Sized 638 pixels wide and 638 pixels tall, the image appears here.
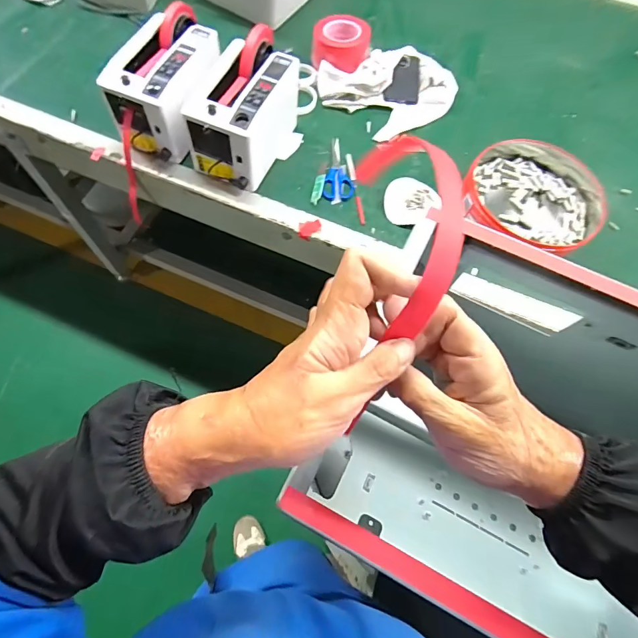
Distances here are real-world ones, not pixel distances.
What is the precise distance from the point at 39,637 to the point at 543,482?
0.906 feet

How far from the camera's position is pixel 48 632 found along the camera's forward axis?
197 mm

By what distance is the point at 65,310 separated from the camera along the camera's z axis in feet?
5.02

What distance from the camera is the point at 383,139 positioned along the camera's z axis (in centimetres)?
82.9

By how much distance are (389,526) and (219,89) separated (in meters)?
0.75

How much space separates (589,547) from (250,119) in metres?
0.67

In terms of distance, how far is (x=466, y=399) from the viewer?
21.9cm

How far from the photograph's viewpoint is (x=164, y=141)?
706 mm

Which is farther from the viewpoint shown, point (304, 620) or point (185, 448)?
point (304, 620)

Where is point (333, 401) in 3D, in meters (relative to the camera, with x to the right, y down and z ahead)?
(0.007, 0.039, 0.186)

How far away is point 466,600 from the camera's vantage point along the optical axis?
0.902 feet

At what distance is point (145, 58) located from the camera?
26.27 inches

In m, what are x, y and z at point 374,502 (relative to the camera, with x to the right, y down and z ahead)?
(0.078, 0.265, 0.569)

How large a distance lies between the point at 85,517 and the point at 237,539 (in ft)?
3.57

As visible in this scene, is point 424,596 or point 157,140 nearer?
point 424,596

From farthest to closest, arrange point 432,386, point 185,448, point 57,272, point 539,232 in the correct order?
point 57,272 > point 539,232 > point 432,386 > point 185,448

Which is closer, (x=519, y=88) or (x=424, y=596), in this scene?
(x=424, y=596)

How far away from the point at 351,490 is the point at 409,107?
0.77m

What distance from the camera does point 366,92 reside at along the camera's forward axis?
843mm

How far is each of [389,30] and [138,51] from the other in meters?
0.60

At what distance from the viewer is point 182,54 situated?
0.67 meters

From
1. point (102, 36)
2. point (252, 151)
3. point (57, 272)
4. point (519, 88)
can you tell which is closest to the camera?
point (252, 151)

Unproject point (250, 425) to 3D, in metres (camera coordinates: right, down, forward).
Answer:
(-0.033, 0.051, 0.185)
